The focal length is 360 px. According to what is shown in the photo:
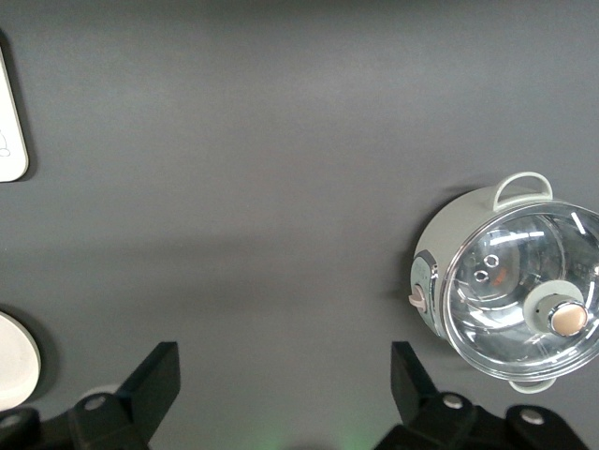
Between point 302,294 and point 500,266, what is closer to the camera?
point 500,266

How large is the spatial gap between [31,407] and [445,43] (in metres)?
0.91

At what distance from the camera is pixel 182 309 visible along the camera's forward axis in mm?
599

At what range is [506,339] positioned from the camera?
488mm

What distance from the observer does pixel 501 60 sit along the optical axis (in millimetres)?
514

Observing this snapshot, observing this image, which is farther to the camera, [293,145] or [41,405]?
[41,405]

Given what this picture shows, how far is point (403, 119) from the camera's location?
0.53 meters

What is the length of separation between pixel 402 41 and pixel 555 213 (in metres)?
0.30

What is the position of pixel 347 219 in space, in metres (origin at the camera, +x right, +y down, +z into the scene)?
(0.071, -0.010, 0.566)

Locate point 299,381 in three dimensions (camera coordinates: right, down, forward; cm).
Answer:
(-0.5, 27.1, 63.4)

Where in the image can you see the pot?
(505,286)

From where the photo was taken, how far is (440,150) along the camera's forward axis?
21.37 inches

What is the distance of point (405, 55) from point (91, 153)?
0.48 m

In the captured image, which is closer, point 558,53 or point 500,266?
point 500,266

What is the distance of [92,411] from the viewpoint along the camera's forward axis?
103 millimetres

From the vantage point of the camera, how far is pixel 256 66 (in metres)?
0.51

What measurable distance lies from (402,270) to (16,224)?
0.62 metres

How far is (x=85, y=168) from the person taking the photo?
1.781 ft
